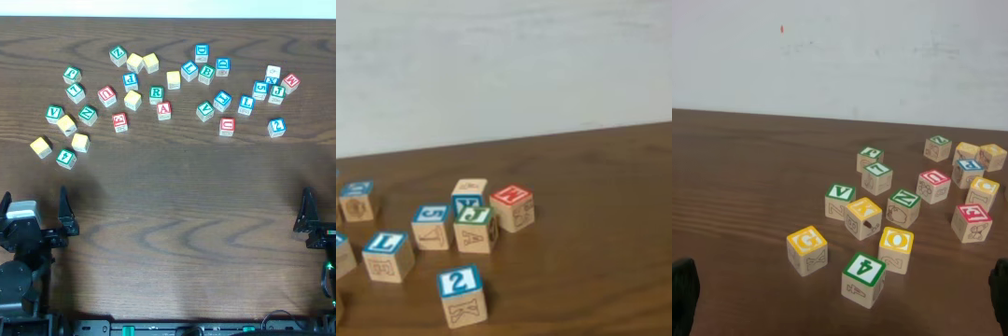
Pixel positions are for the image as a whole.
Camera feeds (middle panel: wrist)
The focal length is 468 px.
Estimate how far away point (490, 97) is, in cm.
58.9
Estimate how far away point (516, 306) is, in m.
0.349
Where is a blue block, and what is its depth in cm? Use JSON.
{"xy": [462, 287], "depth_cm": 32.7}
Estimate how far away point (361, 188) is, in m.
0.478
